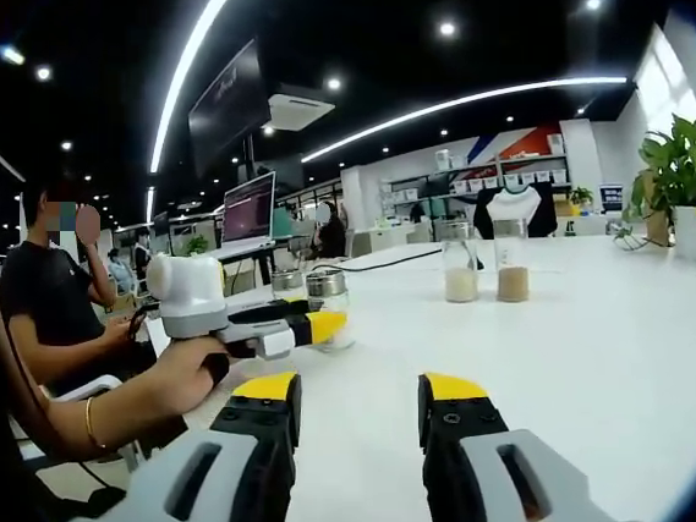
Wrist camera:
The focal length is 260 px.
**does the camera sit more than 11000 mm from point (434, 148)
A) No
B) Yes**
A)

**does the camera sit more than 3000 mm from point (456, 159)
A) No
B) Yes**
B)

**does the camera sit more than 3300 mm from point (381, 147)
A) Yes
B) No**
A)

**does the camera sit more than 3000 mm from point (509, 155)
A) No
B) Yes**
B)

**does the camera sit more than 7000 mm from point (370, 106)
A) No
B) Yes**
A)

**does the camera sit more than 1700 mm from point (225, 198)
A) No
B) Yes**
A)

